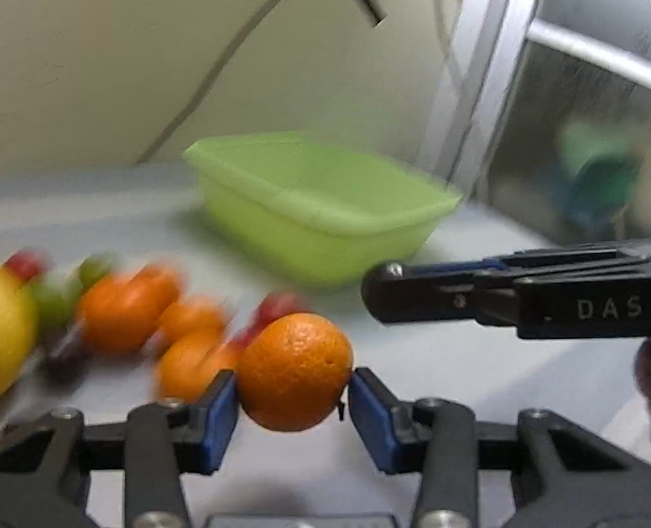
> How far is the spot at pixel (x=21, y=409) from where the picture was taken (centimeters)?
Looks like 17.5 cm.
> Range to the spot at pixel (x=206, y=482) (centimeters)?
Roughly 17.5 cm from the viewpoint.
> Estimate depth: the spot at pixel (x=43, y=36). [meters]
Close to 0.346 m.
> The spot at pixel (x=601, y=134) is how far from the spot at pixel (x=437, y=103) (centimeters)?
Straight line: 25.6 cm.
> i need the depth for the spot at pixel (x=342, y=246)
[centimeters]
Around 30.0 cm.
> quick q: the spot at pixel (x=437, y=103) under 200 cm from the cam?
yes
